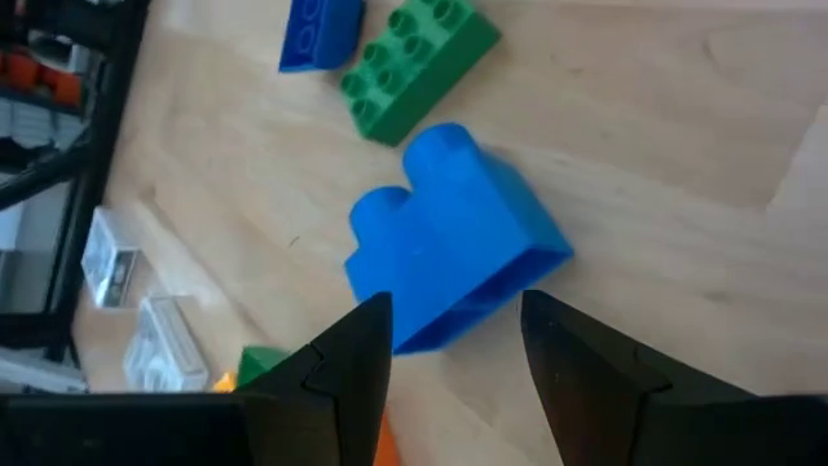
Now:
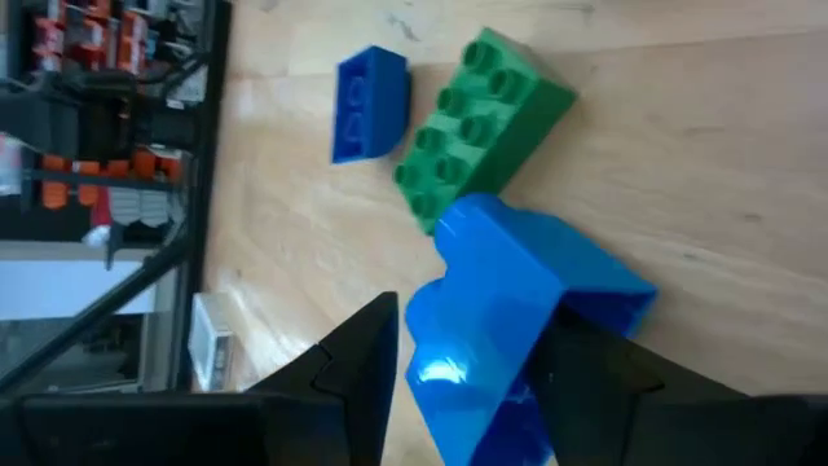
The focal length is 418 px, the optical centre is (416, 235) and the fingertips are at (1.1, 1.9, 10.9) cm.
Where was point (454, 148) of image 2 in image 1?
[397, 62]
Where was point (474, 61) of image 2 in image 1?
out of view
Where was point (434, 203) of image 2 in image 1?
[372, 108]
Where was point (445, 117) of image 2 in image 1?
[393, 36]
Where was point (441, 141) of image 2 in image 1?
[386, 55]
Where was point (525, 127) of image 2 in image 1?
[457, 53]
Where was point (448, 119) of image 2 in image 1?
[394, 39]
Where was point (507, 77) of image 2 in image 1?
[450, 5]
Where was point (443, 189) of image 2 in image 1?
[381, 97]
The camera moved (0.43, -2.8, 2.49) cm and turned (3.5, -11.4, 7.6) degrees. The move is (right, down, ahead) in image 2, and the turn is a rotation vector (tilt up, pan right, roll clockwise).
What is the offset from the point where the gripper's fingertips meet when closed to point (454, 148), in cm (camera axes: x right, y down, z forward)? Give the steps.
In image 1: (397, 62)
Lens distortion: small
Without the rotation = (397, 62) rotated by (-3.5, 11.4, -7.6) degrees = (459, 89)
Disparity in y = 89 - 148 = -59 px
Pixels from centre = 89 - 235 = -146 px
Depth = (focal length * move down - pixels from centre * move ahead) / disparity = (418 * (-2.8) - (-146) * 2.49) / (-59) = (-1170.4 - (-363.54)) / (-59) = -806.86 / (-59) = 13.7 cm
Right of the camera = (x - centre x) * depth / focal length = (454 - 416) * 13.7 / 418 = 1.2 cm
Down from the camera = (y - centre y) * depth / focal length = (148 - 235) * 13.7 / 418 = -2.9 cm
From the fingertips = (right, down, depth) - fingertips = (1.2, -2.9, 13.7) - (1.1, 1.9, 10.9) = (0.1, -4.8, 2.8) cm
Would the fingertips close on that exact spot? no
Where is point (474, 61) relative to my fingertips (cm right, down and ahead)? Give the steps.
In image 1: out of view, so can't triangulate
Estimated depth: about 13.1 cm
Right of the camera = (x - centre x) * depth / focal length = (474 - 416) * 13.1 / 418 = 1.8 cm
Down from the camera = (y - centre y) * depth / focal length = (61 - 235) * 13.1 / 418 = -5.5 cm
From the fingertips = (right, down, depth) - fingertips = (1.8, -5.5, 13.1) - (1.1, 1.9, 10.9) = (0.7, -7.4, 2.2) cm
Would the fingertips close on that exact spot? no
